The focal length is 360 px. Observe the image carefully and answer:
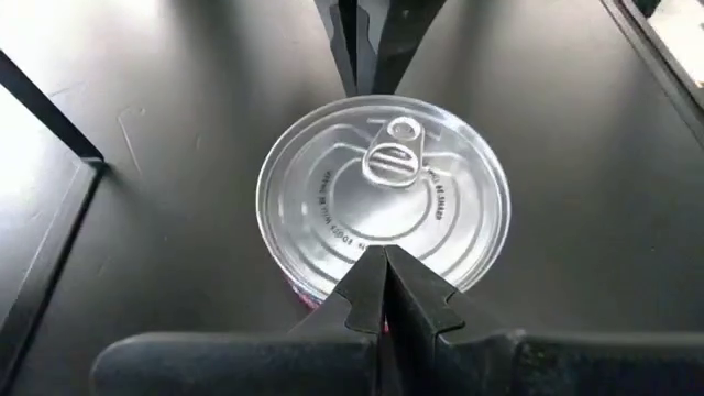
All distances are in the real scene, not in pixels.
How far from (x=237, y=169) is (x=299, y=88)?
60mm

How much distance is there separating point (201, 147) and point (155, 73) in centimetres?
6.8

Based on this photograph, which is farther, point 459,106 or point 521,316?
point 459,106

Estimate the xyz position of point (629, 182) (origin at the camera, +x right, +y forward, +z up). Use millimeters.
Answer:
(128, 163, 9)

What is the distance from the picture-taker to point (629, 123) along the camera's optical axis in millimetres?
181

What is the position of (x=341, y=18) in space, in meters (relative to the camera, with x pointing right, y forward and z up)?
(-0.005, 0.140, 0.072)

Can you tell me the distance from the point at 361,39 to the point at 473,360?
127mm

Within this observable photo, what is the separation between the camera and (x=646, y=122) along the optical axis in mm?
181

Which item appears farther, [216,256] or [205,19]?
[205,19]

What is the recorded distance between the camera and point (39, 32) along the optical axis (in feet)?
0.729

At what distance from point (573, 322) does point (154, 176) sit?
189 millimetres

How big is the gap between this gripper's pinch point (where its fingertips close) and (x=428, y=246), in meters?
0.015

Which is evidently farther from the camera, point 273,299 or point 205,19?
point 205,19

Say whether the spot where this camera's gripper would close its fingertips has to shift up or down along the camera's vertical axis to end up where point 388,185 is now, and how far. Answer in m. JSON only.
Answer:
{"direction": "up", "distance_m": 0.024}

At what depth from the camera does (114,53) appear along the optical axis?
0.212 meters

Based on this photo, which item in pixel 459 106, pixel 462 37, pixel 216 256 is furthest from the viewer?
pixel 462 37

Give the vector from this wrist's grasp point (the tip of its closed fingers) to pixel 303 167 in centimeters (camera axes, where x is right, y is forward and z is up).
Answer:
(-2.8, 1.5, 3.1)

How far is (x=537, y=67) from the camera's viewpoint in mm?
203

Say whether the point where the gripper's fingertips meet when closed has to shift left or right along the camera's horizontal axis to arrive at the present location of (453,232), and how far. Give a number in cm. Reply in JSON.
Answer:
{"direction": "right", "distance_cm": 2.2}

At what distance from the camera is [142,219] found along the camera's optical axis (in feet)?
0.511

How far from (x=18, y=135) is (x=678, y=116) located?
1.113ft

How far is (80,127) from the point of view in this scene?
18.3cm

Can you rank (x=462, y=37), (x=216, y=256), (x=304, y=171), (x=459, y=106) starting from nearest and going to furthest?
(x=304, y=171)
(x=216, y=256)
(x=459, y=106)
(x=462, y=37)

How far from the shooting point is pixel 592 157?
6.71 inches

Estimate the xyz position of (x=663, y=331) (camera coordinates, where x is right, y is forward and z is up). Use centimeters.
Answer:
(11.5, 13.1, -4.8)

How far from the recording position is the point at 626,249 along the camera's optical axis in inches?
5.78

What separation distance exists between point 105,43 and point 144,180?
4.53 inches
